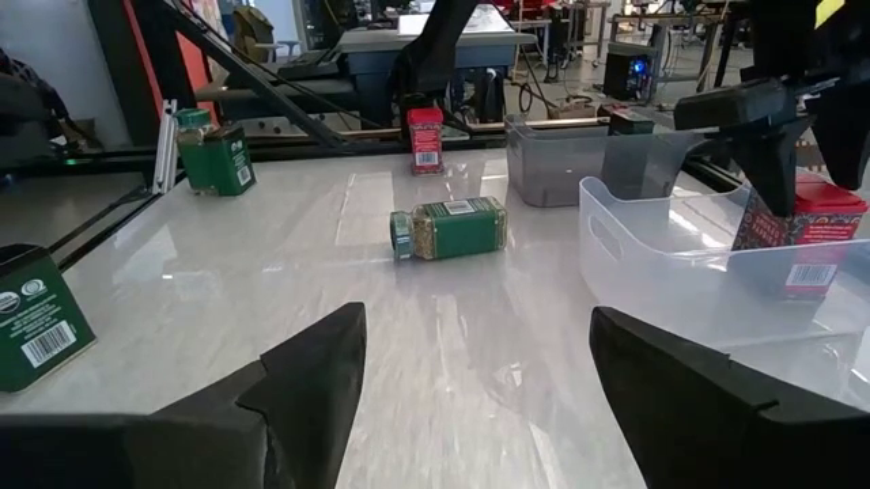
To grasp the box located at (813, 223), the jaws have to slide right.
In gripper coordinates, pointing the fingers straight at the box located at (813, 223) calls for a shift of 252 mm right and 36 mm down.
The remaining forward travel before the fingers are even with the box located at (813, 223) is 196 mm.
